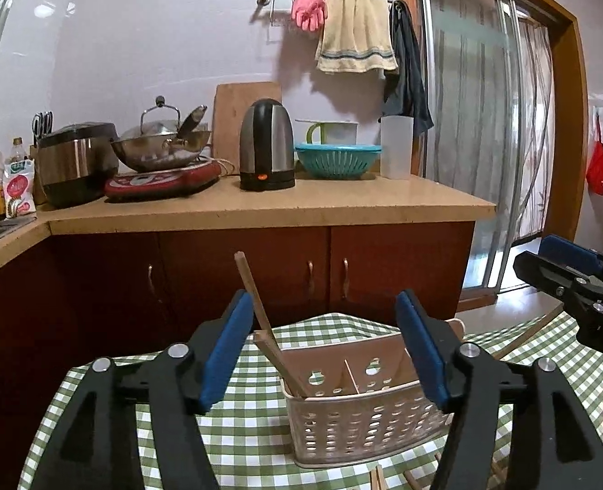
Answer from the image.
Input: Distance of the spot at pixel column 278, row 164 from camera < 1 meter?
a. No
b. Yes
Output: b
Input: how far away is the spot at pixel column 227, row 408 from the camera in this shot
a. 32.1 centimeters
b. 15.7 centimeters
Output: a
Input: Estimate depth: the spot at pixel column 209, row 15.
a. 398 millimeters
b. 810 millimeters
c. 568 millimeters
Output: b
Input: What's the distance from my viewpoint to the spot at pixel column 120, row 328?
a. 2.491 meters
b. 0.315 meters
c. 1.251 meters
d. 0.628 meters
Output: d
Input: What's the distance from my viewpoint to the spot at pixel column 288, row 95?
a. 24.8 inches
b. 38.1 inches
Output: b
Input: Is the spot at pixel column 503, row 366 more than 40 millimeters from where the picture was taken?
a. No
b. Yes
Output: b
